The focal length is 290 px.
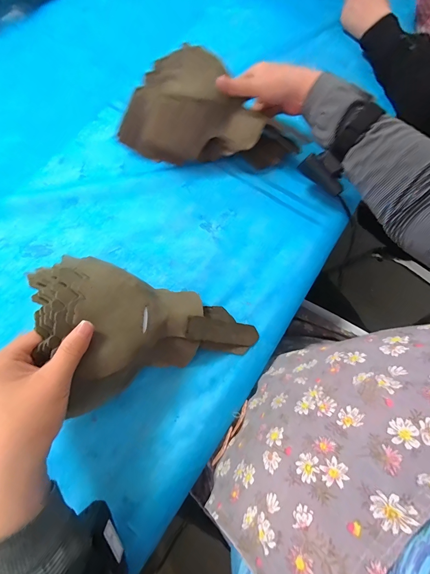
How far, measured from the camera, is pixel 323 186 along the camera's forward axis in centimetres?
41.5

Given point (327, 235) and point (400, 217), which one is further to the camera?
point (327, 235)

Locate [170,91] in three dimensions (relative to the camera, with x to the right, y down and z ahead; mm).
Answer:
(-62, -270, 395)

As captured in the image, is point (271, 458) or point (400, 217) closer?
point (271, 458)

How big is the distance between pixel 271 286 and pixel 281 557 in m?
0.274

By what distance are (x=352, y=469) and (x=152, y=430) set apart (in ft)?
0.738

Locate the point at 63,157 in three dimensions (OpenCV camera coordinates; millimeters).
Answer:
(-245, -209, 464)

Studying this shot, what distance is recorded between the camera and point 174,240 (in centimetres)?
41.5

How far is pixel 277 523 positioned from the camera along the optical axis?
7.72 inches

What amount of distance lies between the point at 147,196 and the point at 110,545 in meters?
0.415

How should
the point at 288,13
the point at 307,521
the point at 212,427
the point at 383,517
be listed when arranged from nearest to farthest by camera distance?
the point at 383,517 < the point at 307,521 < the point at 212,427 < the point at 288,13

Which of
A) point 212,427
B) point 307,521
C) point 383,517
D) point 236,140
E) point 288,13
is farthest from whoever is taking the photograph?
point 288,13

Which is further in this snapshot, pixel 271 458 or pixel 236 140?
pixel 236 140

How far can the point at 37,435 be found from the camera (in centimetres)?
21.4

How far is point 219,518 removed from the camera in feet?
0.773

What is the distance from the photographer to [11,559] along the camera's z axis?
0.616 ft

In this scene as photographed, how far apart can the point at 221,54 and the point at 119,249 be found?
1.515 ft

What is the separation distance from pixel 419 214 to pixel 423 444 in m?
0.253

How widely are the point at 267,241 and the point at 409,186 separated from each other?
7.14 inches

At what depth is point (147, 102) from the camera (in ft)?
1.313

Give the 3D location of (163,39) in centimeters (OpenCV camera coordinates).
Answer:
(-10.4, -50.0, 57.9)

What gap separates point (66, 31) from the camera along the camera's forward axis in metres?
0.549

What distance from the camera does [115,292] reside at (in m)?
0.298
